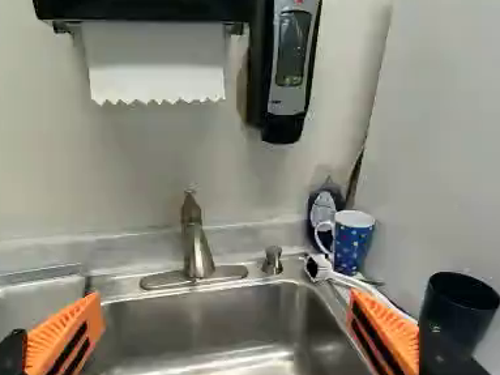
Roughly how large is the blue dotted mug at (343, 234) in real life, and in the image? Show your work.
Real size ≈ 13.4 cm
Edge pixels: (332, 262), (353, 210)
Size in the image = √((353 − 332)² + (262 − 210)²) = 56 px
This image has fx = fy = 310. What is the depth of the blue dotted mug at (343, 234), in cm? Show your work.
Depth = focal length × real size ÷ size in the image = 310 × 13.4 ÷ 56 = 74.2 cm
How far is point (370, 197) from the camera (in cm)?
73.4
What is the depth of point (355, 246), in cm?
71.2
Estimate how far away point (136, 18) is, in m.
0.41
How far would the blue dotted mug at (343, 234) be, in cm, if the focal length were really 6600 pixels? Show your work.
Depth = focal length × real size ÷ size in the image = 6600 × 13.4 ÷ 56 = 1579.3 cm
